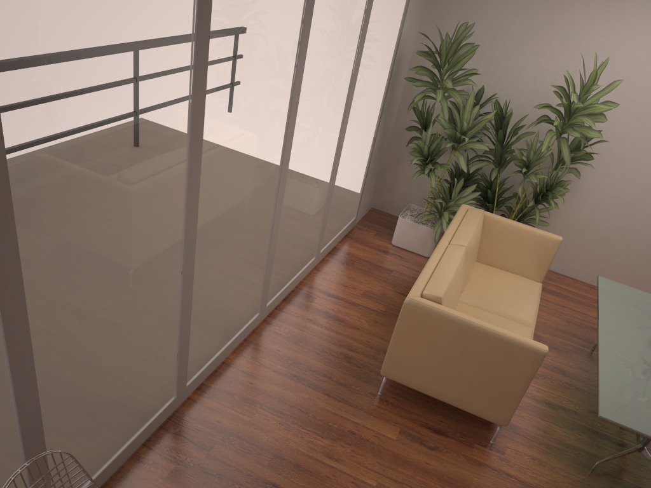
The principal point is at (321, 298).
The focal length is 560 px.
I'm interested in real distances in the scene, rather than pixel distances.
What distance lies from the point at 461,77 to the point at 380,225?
1764 millimetres

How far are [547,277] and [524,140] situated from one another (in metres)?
1.39

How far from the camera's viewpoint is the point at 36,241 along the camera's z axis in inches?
72.0

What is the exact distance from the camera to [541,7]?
15.8 feet

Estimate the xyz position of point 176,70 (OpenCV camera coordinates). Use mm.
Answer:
(-559, -882, 2167)

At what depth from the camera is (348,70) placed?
12.9 feet

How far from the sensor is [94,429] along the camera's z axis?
259 centimetres

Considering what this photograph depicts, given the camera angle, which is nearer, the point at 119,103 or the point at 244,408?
the point at 119,103

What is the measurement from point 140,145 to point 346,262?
3210mm

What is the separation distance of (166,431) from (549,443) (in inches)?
96.9

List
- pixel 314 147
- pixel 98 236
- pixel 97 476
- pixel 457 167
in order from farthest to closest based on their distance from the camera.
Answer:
1. pixel 457 167
2. pixel 314 147
3. pixel 97 476
4. pixel 98 236

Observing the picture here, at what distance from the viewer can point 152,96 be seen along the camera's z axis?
2.09 m

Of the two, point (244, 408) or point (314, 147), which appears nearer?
point (244, 408)

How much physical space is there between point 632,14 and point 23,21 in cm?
484

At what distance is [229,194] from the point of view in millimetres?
2967

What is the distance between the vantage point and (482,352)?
3.33 meters

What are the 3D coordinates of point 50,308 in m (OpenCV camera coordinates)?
(-0.97, 0.04, 2.01)

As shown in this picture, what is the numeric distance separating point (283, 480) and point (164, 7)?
7.68 feet

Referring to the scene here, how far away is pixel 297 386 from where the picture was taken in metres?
3.73

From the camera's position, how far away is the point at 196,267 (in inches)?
115

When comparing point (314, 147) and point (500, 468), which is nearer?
point (500, 468)

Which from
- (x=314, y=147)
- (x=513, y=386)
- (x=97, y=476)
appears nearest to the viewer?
(x=97, y=476)

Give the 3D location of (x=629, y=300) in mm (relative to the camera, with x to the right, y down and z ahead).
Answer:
(2413, 14, 4393)
